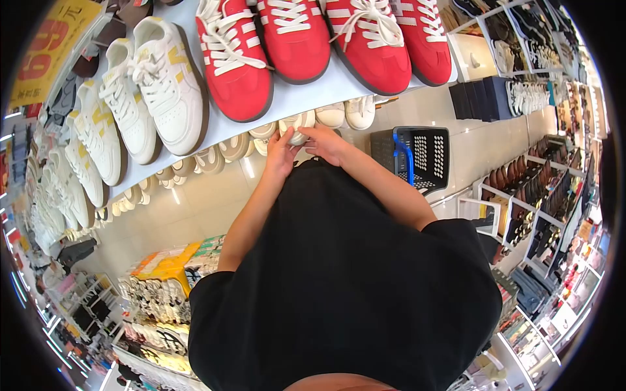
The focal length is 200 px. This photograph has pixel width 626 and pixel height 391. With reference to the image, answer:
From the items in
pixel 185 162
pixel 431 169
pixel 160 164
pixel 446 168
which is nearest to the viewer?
pixel 160 164

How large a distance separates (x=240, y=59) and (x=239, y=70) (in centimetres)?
1.5

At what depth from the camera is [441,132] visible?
1.01m

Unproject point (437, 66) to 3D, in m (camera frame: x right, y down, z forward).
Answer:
(0.184, -0.167, 0.204)

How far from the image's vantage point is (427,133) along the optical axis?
114.0 cm

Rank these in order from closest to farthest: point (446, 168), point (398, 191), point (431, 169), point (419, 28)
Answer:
point (419, 28) → point (398, 191) → point (446, 168) → point (431, 169)

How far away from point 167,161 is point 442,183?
1.32 metres

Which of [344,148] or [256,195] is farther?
[256,195]

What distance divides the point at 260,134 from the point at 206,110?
296mm

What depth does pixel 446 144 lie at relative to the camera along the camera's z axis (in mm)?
990

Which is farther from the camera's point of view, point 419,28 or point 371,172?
point 371,172

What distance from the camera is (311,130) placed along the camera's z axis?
47.0 centimetres

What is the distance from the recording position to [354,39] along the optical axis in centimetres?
20.1

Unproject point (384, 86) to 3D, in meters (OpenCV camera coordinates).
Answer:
(0.101, -0.128, 0.230)

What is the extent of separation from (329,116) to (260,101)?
34.1 cm

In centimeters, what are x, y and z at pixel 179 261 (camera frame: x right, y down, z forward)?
(-104.9, 63.1, 132.5)

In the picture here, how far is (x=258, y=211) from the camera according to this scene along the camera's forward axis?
466 mm

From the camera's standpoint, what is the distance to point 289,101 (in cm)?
26.2

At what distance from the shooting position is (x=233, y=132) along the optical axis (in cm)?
26.8

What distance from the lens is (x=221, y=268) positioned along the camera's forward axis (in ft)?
1.38

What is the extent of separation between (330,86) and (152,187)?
708mm

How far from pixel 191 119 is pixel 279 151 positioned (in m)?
0.28

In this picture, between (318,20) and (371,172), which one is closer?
(318,20)
